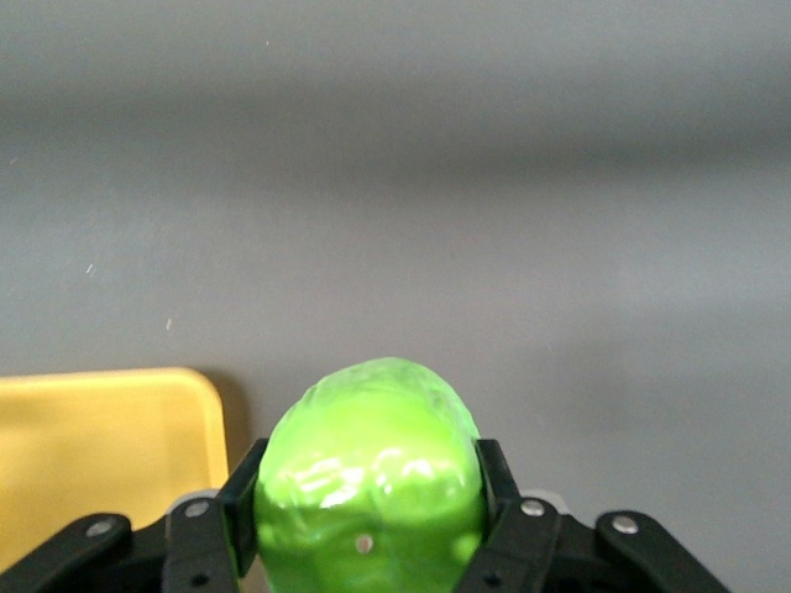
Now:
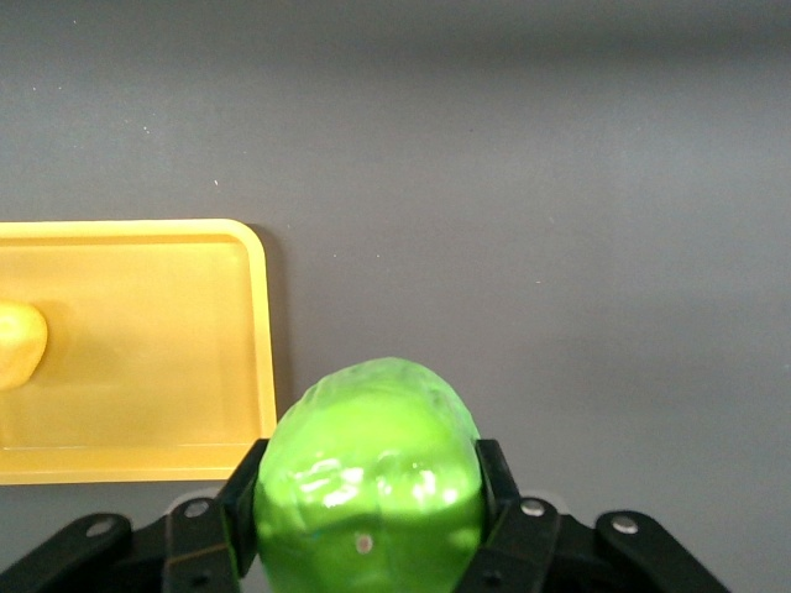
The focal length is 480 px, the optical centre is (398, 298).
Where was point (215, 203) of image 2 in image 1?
[167, 348]
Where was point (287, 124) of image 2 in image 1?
[246, 258]
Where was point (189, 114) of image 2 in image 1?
[137, 252]
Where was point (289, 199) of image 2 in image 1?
[251, 341]
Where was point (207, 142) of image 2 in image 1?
[156, 282]
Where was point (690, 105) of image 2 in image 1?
[701, 216]
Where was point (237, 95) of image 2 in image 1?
[190, 230]
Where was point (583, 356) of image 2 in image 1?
[602, 503]
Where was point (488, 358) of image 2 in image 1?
hidden
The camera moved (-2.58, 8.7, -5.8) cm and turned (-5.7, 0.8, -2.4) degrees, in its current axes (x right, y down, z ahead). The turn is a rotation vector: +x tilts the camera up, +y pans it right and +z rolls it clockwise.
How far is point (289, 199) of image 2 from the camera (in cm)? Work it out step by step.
Match in image 1: (251, 341)
Lens distortion: small
Corrected for the turn = (251, 341) rotated by (5.7, -0.8, 2.4) degrees = (243, 287)
Parallax in y = 287 - 199 = 88 px
Pixels from centre = 287 - 298 = -11 px
Depth = (focal length * move down - pixels from centre * move ahead) / parallax = (480 * 8.7 - (-11) * (-5.8)) / 88 = (4176 - 63.8) / 88 = 4112.2 / 88 = 46.7 cm
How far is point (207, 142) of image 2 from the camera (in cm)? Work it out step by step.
Match in image 1: (156, 282)
Lens distortion: small
Corrected for the turn = (156, 282) rotated by (5.7, -0.8, 2.4) degrees = (147, 223)
Parallax in y = 223 - 142 = 81 px
Pixels from centre = 223 - 298 = -75 px
Depth = (focal length * move down - pixels from centre * move ahead) / parallax = (480 * 8.7 - (-75) * (-5.8)) / 81 = (4176 - 435) / 81 = 3741 / 81 = 46.2 cm
